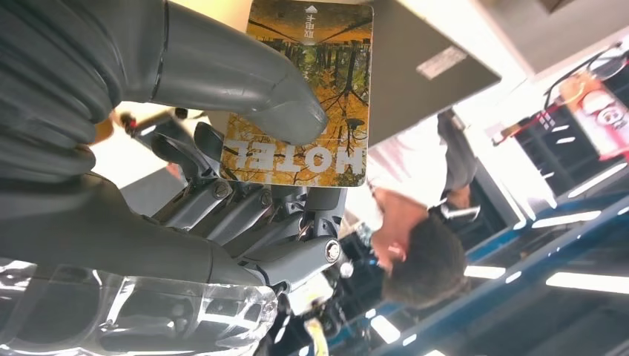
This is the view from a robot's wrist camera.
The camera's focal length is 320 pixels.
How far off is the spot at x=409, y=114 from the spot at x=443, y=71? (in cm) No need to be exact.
9
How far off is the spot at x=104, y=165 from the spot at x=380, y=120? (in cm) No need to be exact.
49
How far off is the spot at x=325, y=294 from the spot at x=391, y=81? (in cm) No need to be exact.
183
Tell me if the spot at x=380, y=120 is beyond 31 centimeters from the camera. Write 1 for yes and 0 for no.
1
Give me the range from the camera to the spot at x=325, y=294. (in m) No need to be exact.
2.05
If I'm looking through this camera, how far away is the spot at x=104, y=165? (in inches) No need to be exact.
22
